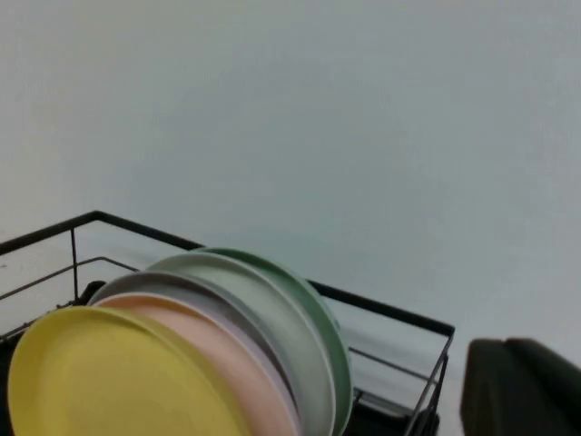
Give the depth of the spot at pixel (457, 238) relative to the camera. A rough figure will do. Say it as you would aloud.
Answer:
fifty-seven centimetres
Give the depth of the spot at pixel (502, 92) relative to the camera. A rough figure will do. Say it as you would aloud.
Answer:
fifty centimetres
Give the depth of the spot at pixel (443, 122) relative to the camera. A rough figure will do. Say it as you would aloud.
Answer:
fifty-three centimetres
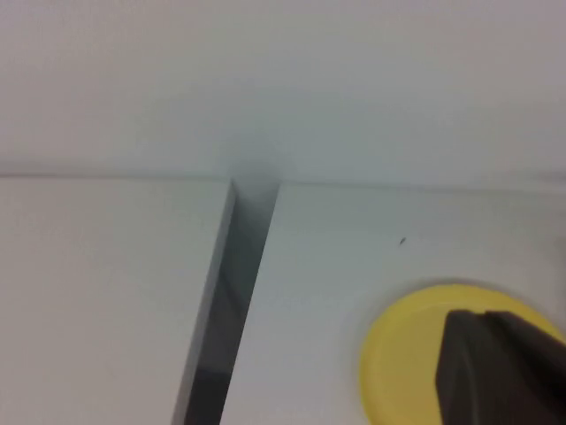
Give the depth of the spot at pixel (67, 179) relative to the camera. A rough figure will do. Say it as you would aloud.
Answer:
seventy-two centimetres
Give the depth of the spot at pixel (368, 71) relative to the camera. A rough figure will do. Say it as you would aloud.
Answer:
fifty centimetres
Give the depth of the spot at pixel (442, 14) relative to the camera. A rough figure will do. Say it as you would aloud.
Answer:
forty-four centimetres
